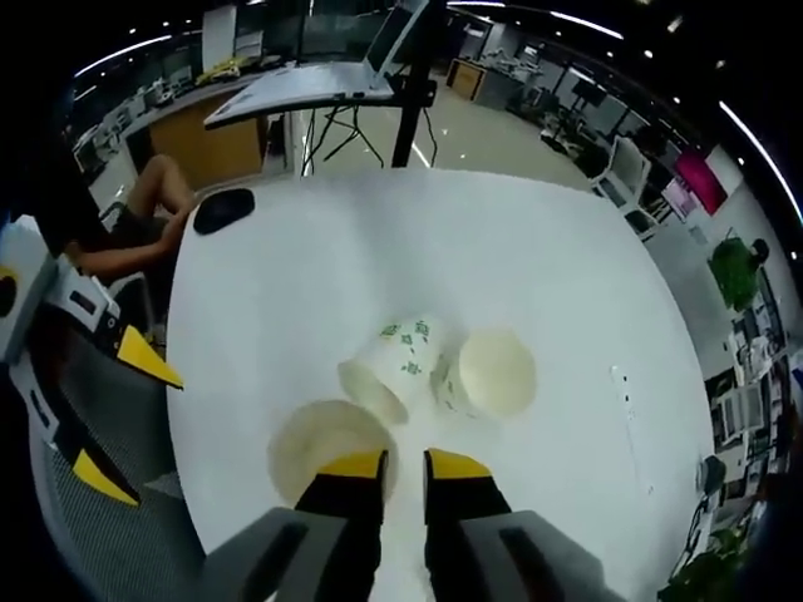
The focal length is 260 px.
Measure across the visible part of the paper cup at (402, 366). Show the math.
Real size ≈ 5.6 cm
Edges: (369, 343), (427, 383)
Apparent size = sqrt((427 - 369)^2 + (383 - 343)^2) = 70 px
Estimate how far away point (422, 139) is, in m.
1.867
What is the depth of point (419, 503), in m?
0.204
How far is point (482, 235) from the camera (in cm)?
37.3
